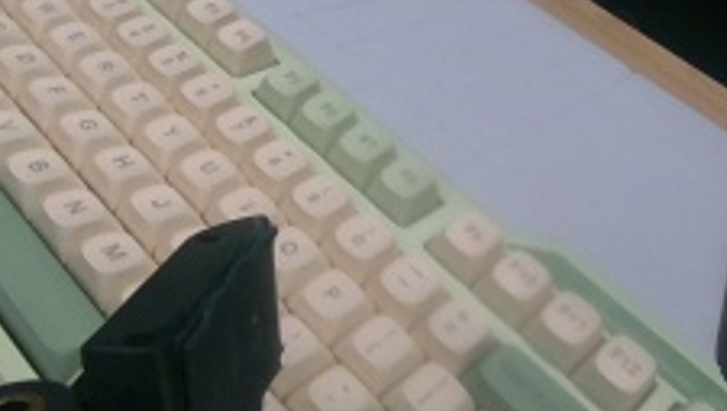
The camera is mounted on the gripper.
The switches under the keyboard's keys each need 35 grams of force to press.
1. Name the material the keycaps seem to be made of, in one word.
plastic
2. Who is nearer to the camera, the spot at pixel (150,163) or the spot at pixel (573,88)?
spot at pixel (150,163)
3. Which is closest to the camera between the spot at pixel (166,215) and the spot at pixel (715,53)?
spot at pixel (166,215)
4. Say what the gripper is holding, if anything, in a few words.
nothing that can be seen
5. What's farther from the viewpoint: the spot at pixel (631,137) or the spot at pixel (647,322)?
spot at pixel (631,137)
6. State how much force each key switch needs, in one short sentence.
Each key switch needs 35 grams of force.
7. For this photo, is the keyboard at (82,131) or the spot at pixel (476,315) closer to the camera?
spot at pixel (476,315)
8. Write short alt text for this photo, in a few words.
Cream and green keyboard seen up close
